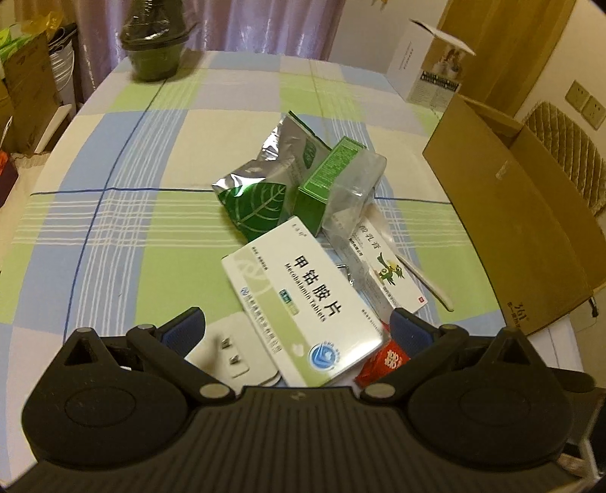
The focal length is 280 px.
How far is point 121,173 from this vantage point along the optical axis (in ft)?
0.920

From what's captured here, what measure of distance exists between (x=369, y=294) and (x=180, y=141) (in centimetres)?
29.1

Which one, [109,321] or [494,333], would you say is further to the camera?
[494,333]

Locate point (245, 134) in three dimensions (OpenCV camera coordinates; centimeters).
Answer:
(-7.1, -14.7, 35.7)

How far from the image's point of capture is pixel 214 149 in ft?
1.080

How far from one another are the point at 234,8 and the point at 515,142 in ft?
4.285

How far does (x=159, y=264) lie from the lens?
0.233 meters

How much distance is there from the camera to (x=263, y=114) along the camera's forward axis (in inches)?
15.41

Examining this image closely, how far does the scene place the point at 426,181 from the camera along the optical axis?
15.15 inches

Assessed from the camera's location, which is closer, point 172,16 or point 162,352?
point 162,352

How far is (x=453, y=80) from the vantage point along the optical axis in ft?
1.597

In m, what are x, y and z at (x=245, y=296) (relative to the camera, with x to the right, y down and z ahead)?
(-0.036, 0.036, 0.191)

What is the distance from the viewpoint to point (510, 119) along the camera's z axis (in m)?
0.358

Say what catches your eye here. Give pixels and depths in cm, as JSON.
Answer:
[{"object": "red packet", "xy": [383, 362], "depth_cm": 20.4}, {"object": "white plug", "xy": [231, 355], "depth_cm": 17.4}, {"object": "white pill box", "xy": [303, 300], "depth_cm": 18.4}]

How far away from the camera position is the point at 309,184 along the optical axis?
0.251 metres

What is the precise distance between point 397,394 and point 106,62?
1651mm

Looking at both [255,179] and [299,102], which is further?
[299,102]

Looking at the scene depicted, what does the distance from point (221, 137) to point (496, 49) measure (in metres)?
0.826
